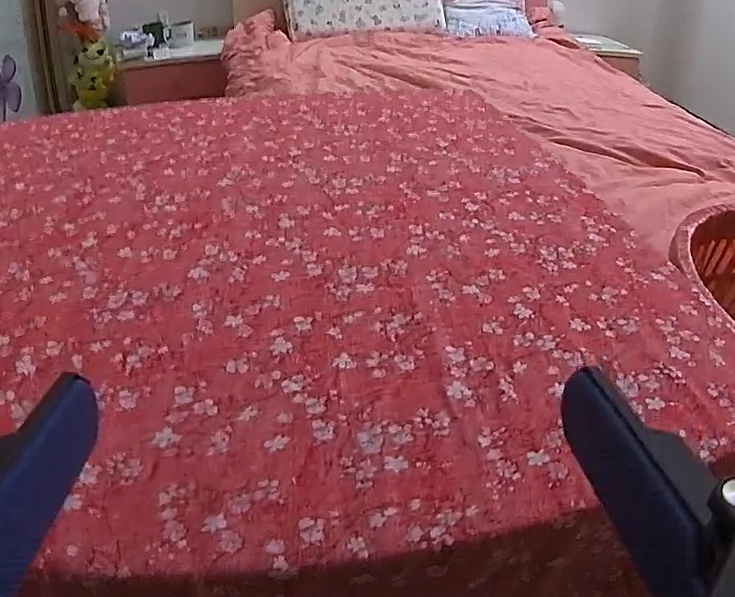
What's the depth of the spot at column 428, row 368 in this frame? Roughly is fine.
1 foot
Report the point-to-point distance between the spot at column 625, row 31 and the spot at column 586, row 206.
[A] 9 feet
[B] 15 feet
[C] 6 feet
A
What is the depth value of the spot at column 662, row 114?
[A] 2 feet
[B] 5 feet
B
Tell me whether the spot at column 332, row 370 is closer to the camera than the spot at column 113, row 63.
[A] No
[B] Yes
B
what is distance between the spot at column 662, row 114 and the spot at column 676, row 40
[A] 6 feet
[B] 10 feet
A
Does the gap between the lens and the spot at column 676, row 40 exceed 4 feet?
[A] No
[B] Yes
B
